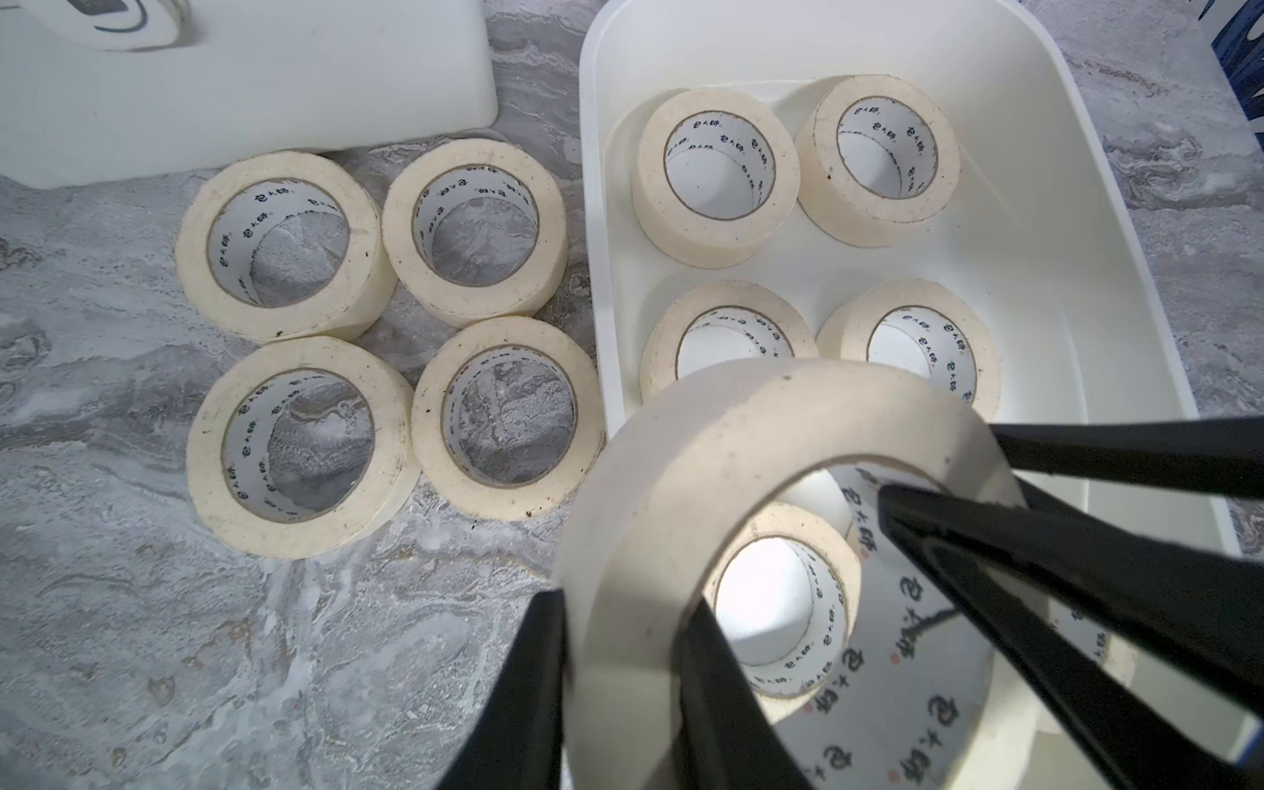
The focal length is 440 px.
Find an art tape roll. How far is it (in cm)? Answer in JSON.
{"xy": [717, 160], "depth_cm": 35.0}
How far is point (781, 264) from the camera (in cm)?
33.7
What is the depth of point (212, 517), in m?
0.236
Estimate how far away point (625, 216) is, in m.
0.332
